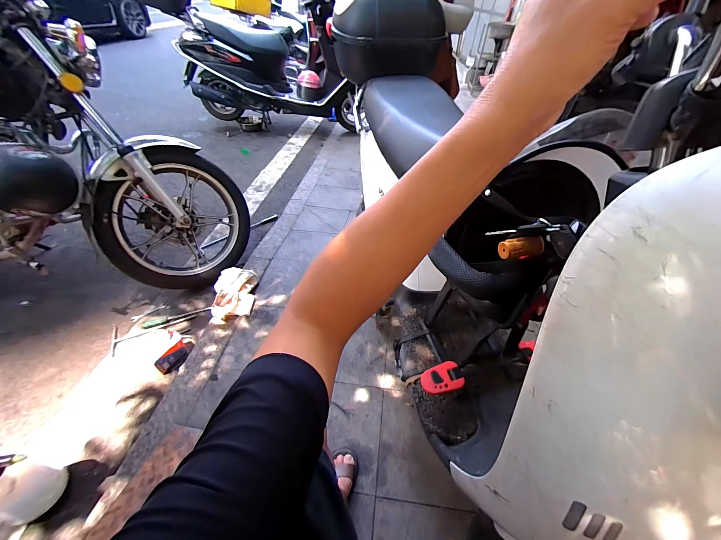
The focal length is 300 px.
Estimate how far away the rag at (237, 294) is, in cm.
129.9
